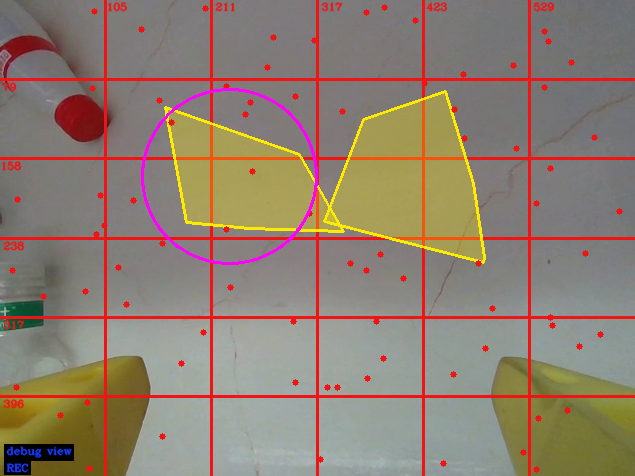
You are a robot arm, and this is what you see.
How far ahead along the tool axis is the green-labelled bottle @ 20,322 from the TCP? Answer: 0.139m
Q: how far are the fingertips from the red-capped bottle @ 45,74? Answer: 0.306m
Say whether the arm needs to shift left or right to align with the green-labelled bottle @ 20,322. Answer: Left
